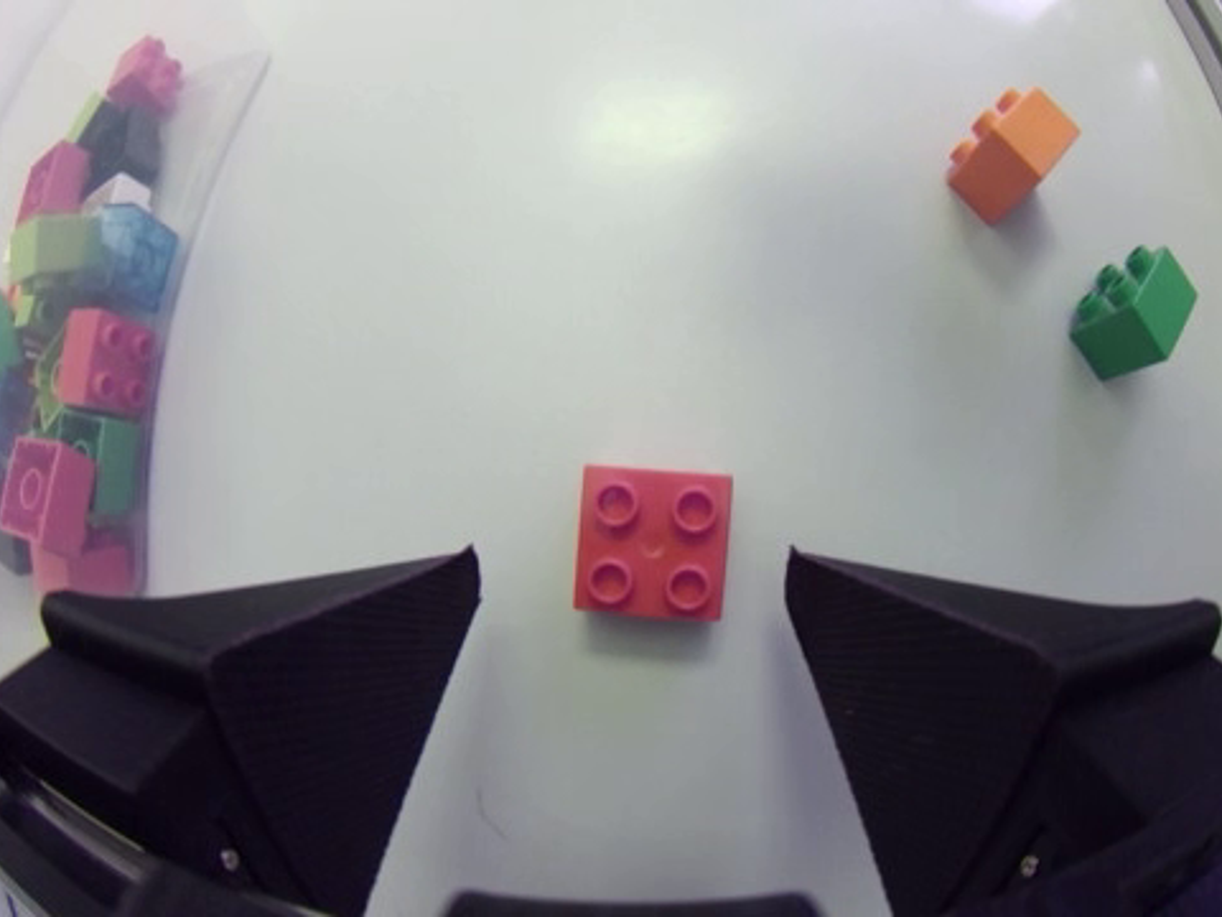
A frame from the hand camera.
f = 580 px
The physical width of the red duplo brick seen at (x=655, y=541) comes out to 3.1 centimetres.
